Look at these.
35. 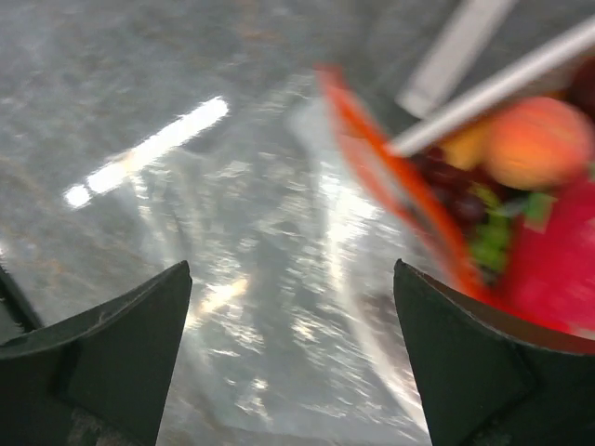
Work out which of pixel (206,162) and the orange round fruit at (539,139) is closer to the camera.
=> Looks like the orange round fruit at (539,139).
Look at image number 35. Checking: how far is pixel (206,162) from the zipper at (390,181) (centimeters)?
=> I'd say 16.7 centimeters.
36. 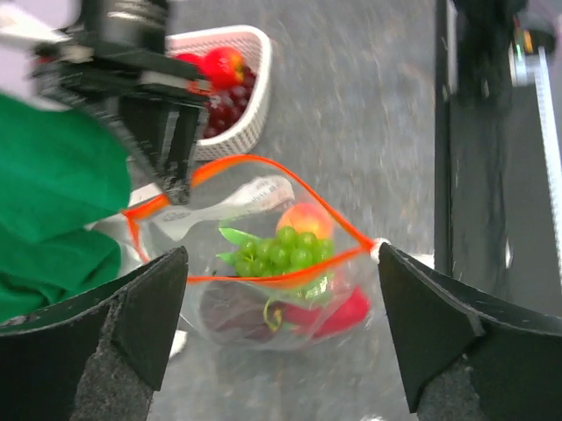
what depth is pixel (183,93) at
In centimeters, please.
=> Looks like 23.0 centimeters.
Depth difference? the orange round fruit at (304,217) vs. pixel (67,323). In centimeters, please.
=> Close to 26.7 centimeters.
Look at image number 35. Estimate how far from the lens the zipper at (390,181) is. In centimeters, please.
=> It's about 24.1 centimeters away.
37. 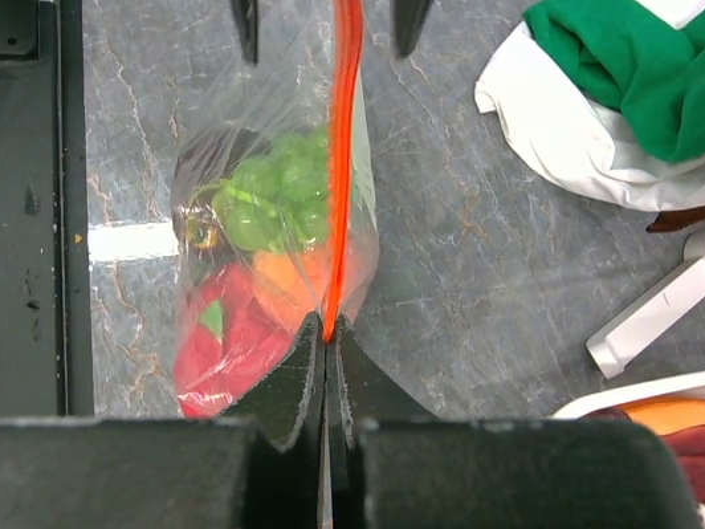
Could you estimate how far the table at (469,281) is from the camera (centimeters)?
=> 43.6 centimeters or so.
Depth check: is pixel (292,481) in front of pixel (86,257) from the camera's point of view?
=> Yes.
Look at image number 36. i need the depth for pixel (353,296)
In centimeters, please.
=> Depth: 38.9 centimeters.
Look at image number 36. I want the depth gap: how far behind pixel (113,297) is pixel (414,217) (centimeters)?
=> About 37.3 centimeters further away.
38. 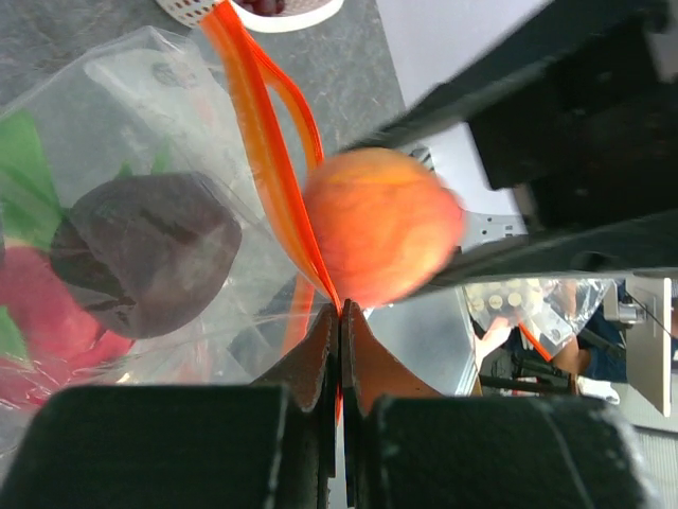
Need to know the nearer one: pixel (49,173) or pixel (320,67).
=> Pixel (49,173) is closer.
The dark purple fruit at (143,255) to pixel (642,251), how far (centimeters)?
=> Approximately 30.1 centimeters.
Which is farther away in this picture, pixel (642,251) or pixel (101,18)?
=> It would be pixel (101,18).
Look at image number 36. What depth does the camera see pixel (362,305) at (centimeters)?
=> Maybe 39.2 centimeters.
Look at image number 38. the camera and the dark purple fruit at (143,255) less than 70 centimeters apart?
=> Yes.
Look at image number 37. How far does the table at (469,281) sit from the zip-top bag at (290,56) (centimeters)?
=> Estimated: 23.9 centimeters.
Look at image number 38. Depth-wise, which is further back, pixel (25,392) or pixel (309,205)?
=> pixel (25,392)
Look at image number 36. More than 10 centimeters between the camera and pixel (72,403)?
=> No.
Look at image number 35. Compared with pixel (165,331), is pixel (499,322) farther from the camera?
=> No.
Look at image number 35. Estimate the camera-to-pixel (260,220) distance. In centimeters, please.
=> It's roughly 33.0 centimeters from the lens.
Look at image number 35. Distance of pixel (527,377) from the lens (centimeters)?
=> 6.5 centimeters from the camera.
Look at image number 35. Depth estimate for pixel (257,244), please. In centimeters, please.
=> About 33.1 centimeters.
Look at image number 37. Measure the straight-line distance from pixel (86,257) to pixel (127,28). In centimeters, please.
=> 18.8 centimeters
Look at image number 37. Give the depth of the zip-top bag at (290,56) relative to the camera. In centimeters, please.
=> Estimated at 42.5 centimeters.
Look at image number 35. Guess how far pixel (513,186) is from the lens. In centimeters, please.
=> I'd estimate 26.3 centimeters.
